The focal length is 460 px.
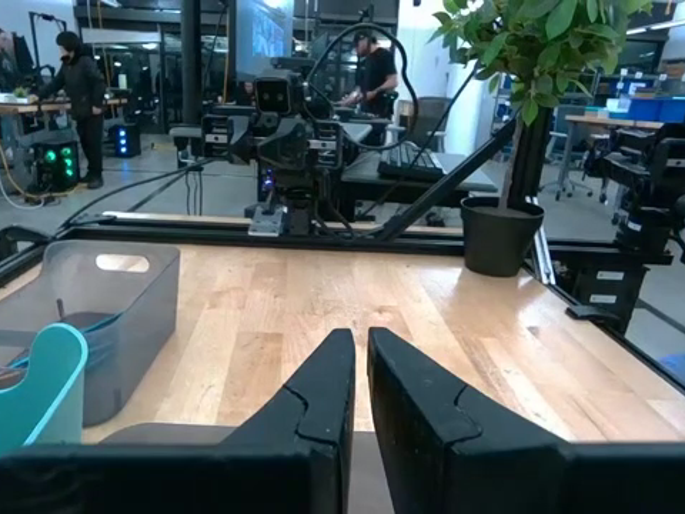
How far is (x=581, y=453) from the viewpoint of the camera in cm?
3.6

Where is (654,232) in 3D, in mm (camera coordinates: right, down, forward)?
(525, -42, 811)

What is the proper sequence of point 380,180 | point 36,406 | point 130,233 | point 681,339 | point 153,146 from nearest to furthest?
point 36,406 < point 130,233 < point 380,180 < point 681,339 < point 153,146

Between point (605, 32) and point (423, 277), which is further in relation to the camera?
point (423, 277)

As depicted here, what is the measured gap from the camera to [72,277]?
44.6 cm

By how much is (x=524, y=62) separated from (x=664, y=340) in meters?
2.535

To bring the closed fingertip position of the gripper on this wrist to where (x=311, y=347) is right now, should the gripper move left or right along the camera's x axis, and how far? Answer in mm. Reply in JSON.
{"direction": "left", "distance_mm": 35}

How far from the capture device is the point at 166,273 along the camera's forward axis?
0.412 meters

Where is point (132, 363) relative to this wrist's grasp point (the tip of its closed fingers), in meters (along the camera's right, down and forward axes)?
(-0.175, 0.067, 0.255)

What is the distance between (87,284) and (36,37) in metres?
4.826

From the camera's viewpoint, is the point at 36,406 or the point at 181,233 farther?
the point at 181,233

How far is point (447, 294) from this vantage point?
2.056 ft

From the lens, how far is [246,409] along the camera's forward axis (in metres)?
0.368

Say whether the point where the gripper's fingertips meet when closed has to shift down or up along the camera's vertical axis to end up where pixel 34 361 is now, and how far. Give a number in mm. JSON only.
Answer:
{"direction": "down", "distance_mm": 36}

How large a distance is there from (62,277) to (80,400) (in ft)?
0.945

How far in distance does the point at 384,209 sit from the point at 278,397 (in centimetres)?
102.7

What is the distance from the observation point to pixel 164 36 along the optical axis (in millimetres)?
4457

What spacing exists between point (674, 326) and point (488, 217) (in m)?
2.600

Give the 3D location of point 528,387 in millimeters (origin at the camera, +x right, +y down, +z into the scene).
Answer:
(169, 120, 431)

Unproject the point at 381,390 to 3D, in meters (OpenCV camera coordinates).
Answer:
(0.007, 0.026, 0.090)

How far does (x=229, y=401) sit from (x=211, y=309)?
0.175 meters

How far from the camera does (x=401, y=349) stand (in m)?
0.092

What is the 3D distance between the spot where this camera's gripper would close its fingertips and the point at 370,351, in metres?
0.007

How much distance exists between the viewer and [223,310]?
0.526 metres

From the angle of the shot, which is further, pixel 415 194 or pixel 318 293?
pixel 415 194

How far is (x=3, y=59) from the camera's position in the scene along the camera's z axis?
370.4 centimetres

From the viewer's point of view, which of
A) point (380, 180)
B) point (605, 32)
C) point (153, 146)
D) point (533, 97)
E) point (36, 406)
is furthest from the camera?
point (153, 146)
